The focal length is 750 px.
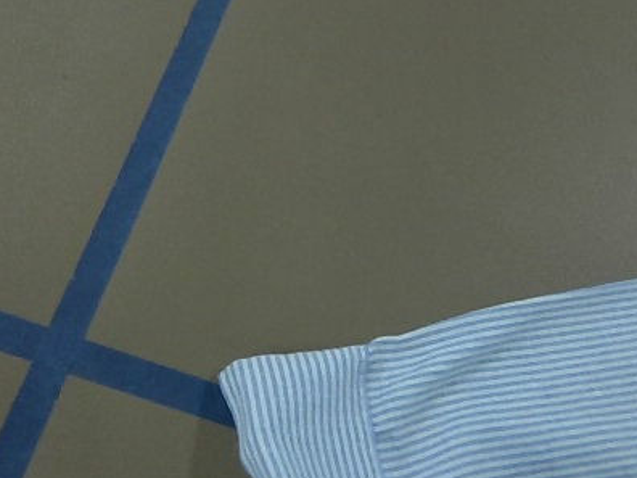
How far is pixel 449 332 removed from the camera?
0.216m

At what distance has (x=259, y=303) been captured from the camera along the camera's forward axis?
0.698 feet

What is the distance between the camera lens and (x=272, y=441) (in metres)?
0.186

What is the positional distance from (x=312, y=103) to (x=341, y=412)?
0.099 m

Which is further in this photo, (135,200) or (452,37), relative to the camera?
(452,37)

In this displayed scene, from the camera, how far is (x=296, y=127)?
0.236m

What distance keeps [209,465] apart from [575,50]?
187 millimetres

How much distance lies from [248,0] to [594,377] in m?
0.162

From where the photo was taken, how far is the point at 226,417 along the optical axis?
0.653 feet

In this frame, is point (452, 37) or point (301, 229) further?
point (452, 37)

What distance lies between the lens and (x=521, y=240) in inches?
9.23

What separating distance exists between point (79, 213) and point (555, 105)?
0.159 meters

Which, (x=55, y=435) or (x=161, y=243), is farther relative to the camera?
(x=161, y=243)

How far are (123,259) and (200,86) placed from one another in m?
0.062

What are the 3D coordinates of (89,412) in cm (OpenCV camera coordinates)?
(-6.0, 4.5, 19.4)

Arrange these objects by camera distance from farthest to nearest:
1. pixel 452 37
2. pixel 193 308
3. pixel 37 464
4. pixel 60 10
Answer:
pixel 452 37 > pixel 60 10 > pixel 193 308 > pixel 37 464

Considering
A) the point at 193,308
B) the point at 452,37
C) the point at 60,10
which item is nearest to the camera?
the point at 193,308

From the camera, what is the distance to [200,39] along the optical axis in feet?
0.794

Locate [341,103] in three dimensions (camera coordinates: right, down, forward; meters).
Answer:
(0.007, -0.043, 0.242)

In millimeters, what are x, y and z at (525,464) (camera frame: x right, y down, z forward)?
(57, 62, 204)

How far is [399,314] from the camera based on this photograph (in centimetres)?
21.9

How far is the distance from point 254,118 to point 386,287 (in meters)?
0.067

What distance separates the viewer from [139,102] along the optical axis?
0.755ft
